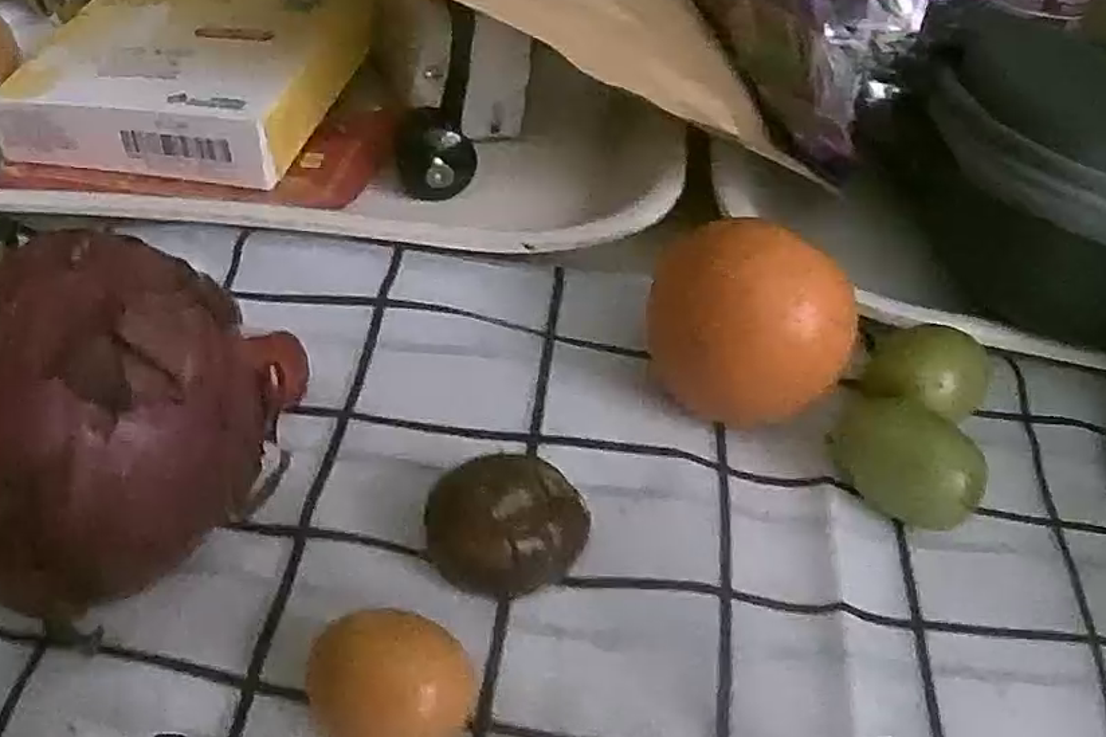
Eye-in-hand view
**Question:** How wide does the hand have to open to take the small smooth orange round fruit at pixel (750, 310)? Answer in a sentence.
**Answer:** The width across the small smooth orange round fruit at pixel (750, 310) works out to 5.1 centimetres.

